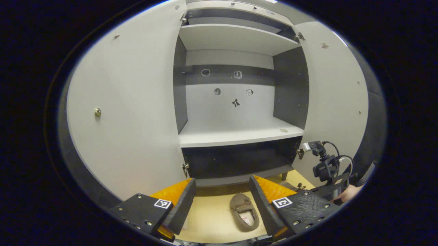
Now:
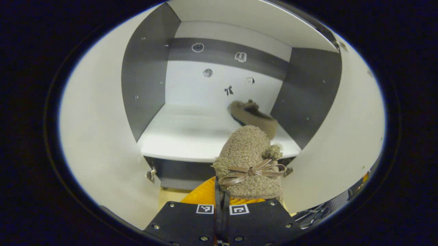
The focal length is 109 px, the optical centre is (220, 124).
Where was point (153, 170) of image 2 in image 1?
[186, 165]
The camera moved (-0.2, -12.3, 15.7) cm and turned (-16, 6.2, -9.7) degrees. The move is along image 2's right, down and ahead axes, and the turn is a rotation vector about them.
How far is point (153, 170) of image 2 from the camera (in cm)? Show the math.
Match in image 1: (186, 165)
Lens distortion: too large to triangulate
Depth by eye ≈ 25.7 cm
